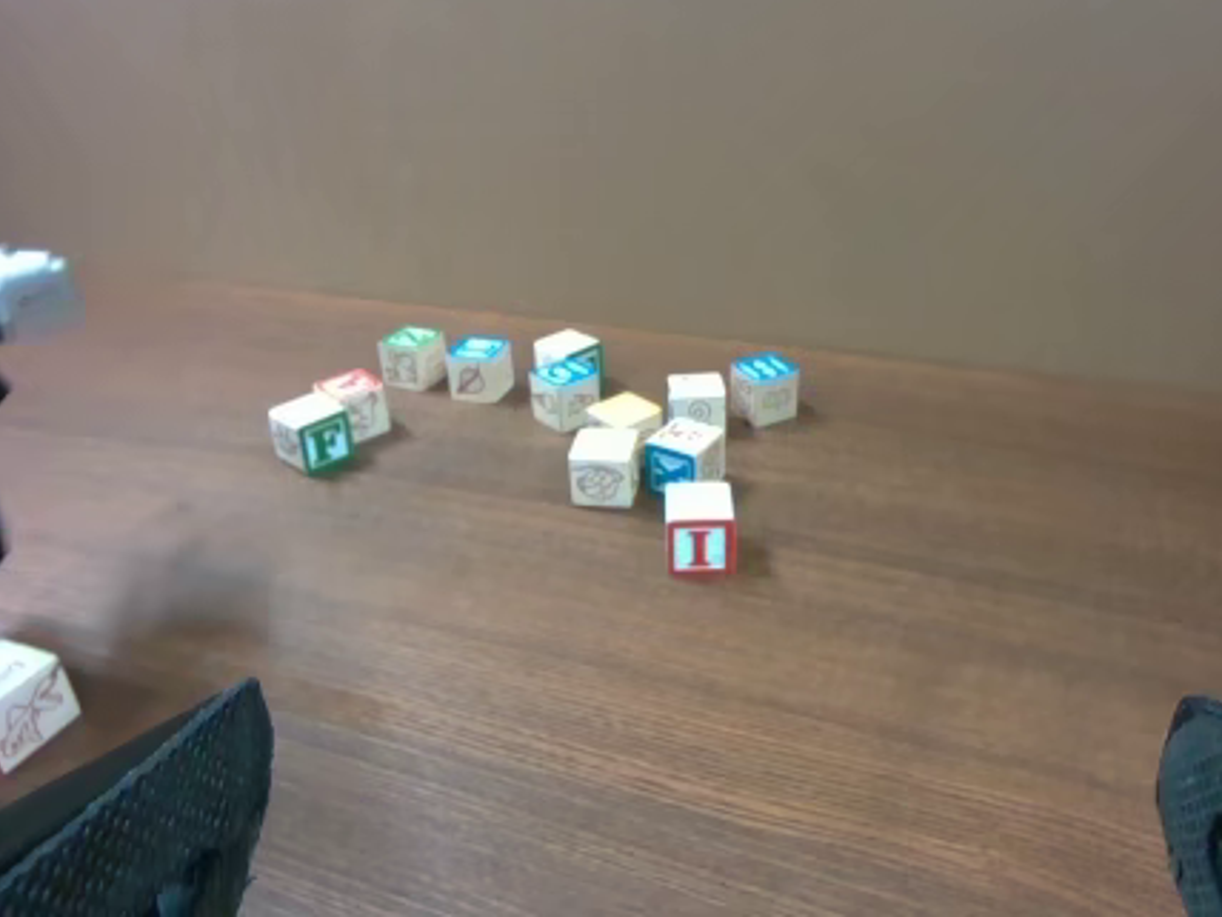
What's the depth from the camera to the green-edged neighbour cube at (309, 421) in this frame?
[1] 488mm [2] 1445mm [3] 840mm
[1] 488mm
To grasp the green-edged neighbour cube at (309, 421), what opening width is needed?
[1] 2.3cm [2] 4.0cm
[2] 4.0cm
